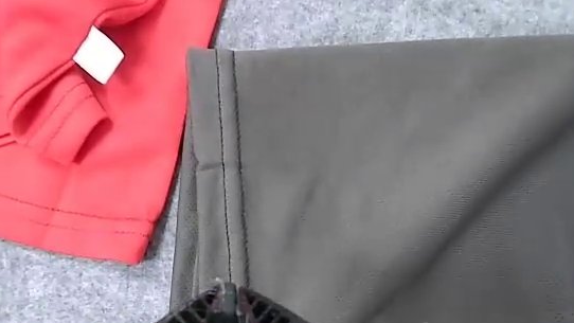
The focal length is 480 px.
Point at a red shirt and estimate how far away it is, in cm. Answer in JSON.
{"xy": [33, 72], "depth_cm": 18.9}
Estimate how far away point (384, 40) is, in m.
0.194
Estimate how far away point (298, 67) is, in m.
0.197
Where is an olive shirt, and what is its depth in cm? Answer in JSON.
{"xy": [404, 231], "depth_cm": 18.1}
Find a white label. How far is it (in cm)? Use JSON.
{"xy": [97, 55], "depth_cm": 19.0}
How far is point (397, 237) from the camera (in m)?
0.181
